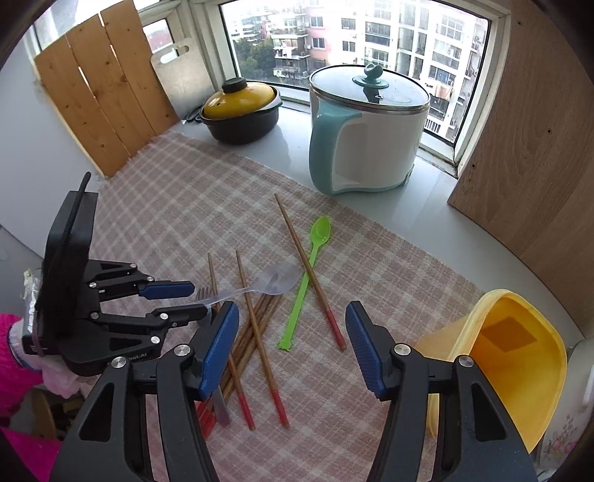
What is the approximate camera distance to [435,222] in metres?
0.293

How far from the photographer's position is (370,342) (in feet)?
0.270

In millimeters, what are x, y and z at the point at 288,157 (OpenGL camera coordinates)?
(-8, 158, -383)

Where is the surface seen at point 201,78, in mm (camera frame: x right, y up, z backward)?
(-264, 488, -488)

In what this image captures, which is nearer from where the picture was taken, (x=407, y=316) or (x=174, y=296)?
(x=174, y=296)

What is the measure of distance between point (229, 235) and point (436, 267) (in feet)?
0.943

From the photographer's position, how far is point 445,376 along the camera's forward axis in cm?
6.2

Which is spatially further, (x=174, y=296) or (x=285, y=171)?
(x=285, y=171)

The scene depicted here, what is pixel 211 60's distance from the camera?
0.460 m

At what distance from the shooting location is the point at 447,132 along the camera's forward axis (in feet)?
1.090

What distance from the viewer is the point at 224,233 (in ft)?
1.038

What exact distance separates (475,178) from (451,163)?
119 mm

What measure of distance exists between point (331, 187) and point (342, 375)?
0.226 meters

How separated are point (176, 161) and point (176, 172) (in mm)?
43

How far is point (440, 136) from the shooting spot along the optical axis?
0.348 metres

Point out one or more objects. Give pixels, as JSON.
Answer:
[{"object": "yellow container", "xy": [519, 370]}]

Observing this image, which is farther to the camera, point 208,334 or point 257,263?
point 257,263

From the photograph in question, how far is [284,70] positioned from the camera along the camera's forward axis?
0.456 metres
